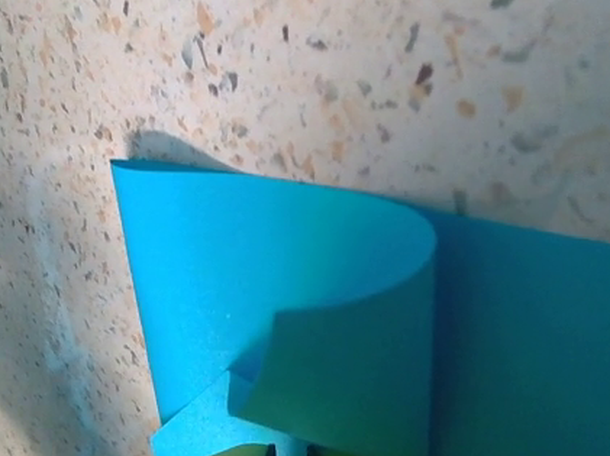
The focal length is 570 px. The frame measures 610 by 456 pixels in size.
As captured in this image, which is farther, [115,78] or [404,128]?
[115,78]

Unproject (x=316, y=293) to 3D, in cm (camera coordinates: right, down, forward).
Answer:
(0.2, 0.9, 8.0)

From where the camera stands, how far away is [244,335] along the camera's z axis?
9.4 centimetres

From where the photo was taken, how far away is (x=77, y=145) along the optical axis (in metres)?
0.118

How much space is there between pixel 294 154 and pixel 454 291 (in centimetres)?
2.8

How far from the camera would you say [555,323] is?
5.9 centimetres

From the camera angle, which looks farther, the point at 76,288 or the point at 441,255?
the point at 76,288

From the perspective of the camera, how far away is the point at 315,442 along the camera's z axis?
0.085 m

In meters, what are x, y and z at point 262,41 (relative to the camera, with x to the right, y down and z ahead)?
(-0.006, -0.025, 0.076)

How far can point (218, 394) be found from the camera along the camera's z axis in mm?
104

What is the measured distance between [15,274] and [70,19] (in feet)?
0.302

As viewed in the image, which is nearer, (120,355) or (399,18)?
(399,18)

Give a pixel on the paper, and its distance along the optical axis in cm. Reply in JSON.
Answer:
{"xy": [299, 255], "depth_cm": 8.1}

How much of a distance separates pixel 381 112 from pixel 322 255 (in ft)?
0.070

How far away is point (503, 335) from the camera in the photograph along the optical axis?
63 millimetres

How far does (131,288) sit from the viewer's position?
0.120 m

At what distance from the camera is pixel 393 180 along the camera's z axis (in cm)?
6.8
